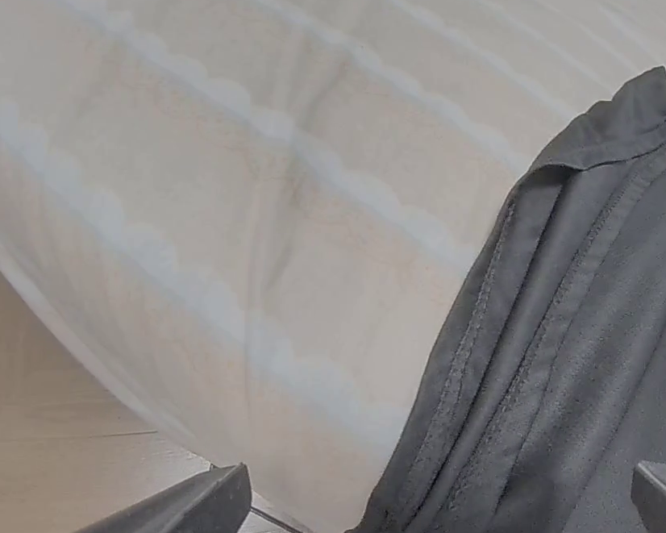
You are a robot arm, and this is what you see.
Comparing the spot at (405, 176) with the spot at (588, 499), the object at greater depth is the spot at (405, 176).
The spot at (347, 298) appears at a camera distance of 160 millimeters.
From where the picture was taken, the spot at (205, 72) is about 200 millimeters away.
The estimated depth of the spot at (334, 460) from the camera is 144 millimeters.
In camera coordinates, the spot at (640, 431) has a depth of 147 millimeters.
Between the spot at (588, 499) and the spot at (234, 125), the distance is 221 millimeters.
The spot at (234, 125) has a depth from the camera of 188 millimeters.
